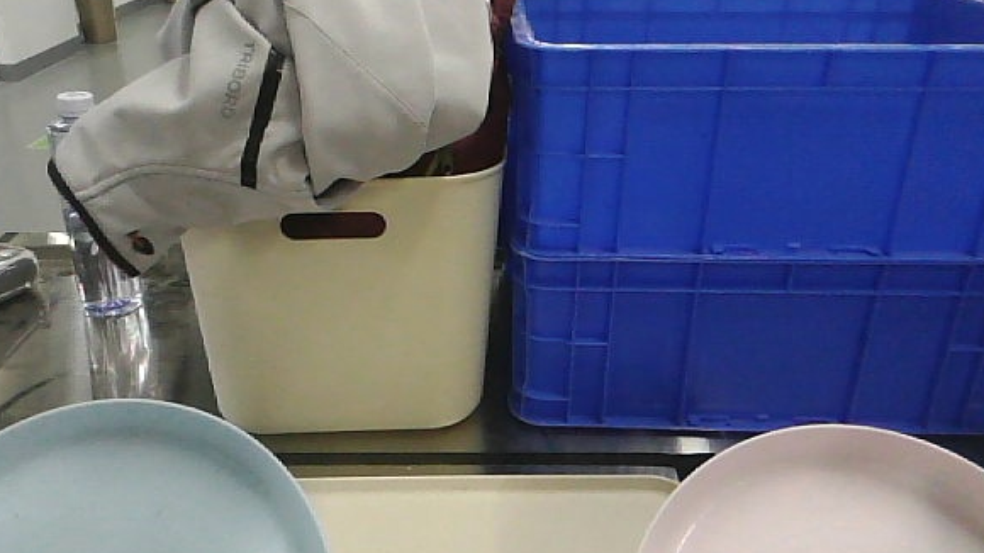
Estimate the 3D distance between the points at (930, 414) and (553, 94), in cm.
42.1
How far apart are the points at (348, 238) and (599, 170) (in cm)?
19.2
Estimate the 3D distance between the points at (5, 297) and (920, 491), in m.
0.862
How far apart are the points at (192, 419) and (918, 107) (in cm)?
52.1
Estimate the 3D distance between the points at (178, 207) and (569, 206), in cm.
27.7
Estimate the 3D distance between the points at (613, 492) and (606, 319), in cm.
13.3
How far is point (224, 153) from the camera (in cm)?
49.4
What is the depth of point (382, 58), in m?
0.500
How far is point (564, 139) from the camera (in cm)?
60.3
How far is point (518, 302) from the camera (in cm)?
69.2
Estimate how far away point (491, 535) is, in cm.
60.0
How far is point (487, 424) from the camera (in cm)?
72.6
